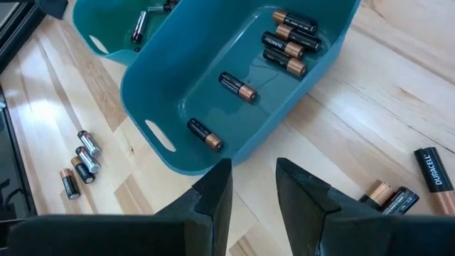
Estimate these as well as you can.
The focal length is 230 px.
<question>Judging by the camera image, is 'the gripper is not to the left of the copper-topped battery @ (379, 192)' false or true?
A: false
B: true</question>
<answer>A</answer>
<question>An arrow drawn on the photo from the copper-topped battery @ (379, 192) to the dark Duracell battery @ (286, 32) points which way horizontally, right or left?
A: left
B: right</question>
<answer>A</answer>
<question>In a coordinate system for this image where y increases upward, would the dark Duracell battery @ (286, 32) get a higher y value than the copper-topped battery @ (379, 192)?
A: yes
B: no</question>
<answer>A</answer>
